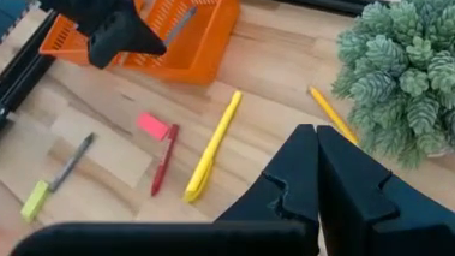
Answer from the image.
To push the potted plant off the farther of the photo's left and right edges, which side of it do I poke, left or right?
Right
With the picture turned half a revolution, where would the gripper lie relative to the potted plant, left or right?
Right
